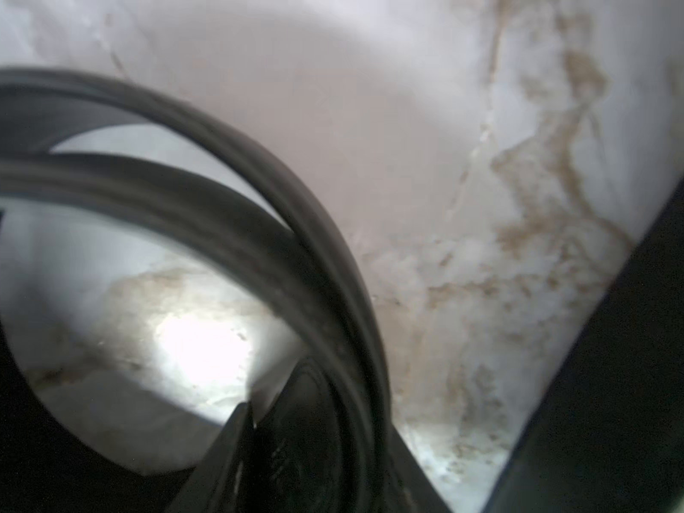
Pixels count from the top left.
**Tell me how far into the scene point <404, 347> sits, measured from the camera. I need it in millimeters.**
Approximately 92 millimeters.

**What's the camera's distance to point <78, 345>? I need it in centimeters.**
Approximately 8.4 centimeters.

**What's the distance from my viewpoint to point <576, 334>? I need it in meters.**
Approximately 0.095 meters.

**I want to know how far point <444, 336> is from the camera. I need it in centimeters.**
Approximately 9.2 centimeters.

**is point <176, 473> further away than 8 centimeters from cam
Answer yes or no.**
Yes.

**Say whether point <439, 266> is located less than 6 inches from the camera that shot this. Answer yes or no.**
Yes.

